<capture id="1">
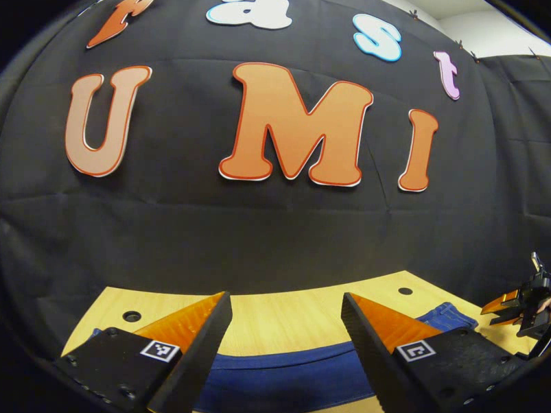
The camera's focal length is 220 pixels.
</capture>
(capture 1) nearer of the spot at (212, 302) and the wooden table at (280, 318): The spot at (212, 302)
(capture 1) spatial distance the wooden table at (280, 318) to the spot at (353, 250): 331 millimeters
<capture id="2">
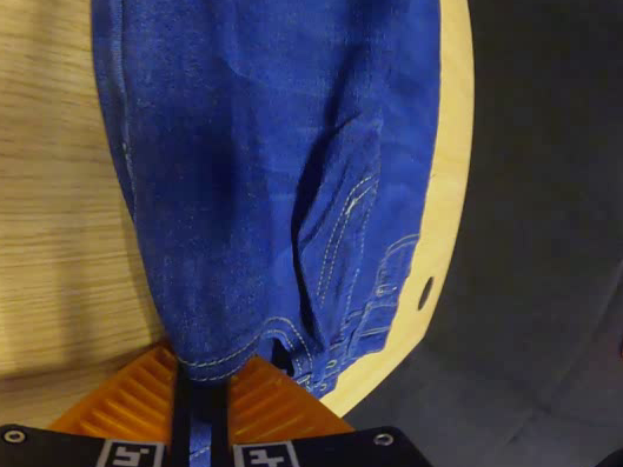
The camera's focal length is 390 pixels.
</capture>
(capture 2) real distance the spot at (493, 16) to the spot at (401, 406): 787 millimeters
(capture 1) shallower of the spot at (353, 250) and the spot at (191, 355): The spot at (191, 355)
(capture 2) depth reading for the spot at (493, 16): 517 millimeters
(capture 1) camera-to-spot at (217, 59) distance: 407 millimeters
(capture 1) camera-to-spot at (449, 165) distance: 638 millimeters
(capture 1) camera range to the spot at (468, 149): 651 millimeters
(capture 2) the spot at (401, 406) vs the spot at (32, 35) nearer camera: The spot at (32, 35)
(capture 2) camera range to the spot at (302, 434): 87 millimeters
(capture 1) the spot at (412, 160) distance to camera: 594 millimeters
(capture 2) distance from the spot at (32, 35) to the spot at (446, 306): 684 millimeters
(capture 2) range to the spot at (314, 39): 143 millimeters
